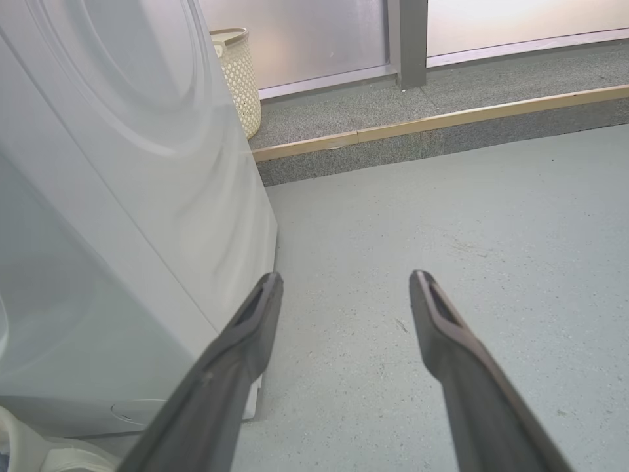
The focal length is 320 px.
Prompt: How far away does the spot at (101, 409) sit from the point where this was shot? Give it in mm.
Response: 430 mm

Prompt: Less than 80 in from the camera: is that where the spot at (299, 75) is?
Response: Yes

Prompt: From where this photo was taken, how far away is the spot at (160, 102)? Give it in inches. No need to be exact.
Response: 15 in

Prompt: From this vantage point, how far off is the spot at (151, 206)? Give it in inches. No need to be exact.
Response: 13 in

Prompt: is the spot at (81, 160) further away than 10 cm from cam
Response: Yes

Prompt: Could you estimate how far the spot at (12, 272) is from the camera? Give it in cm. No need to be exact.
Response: 26 cm

